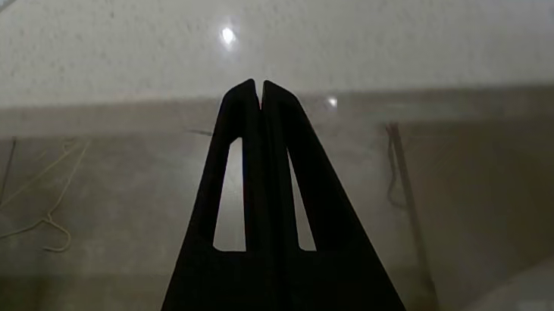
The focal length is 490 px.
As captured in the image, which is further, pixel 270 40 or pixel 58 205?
pixel 58 205

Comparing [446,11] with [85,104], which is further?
[446,11]

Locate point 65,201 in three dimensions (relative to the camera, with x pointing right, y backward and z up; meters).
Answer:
(-0.518, -1.164, -0.114)

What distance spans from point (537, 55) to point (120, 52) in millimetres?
257

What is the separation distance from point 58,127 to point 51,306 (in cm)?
94.0

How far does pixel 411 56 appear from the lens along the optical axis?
313mm

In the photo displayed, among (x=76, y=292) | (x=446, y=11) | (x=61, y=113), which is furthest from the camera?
(x=76, y=292)

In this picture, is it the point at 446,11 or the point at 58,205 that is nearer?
the point at 446,11

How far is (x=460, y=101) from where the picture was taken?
31.2cm

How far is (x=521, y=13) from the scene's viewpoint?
0.332 metres

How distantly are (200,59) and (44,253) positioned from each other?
99.7cm

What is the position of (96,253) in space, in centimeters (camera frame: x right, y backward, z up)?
(-42.3, -112.8, -23.1)

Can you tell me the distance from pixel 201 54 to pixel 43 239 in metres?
1.003

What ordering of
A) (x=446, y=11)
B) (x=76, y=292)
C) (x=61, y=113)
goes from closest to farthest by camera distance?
(x=61, y=113) < (x=446, y=11) < (x=76, y=292)

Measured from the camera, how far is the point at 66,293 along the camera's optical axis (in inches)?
42.87

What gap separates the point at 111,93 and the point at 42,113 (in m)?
0.043

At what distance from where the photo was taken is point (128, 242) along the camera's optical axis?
1140 millimetres

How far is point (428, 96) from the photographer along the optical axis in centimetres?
30.5

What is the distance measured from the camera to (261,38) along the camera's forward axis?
12.41 inches

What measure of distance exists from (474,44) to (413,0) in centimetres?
4.9

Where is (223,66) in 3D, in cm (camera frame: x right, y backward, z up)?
(-3.4, -30.3, 5.6)

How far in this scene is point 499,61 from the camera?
31.4 centimetres

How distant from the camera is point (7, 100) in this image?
10.91 inches
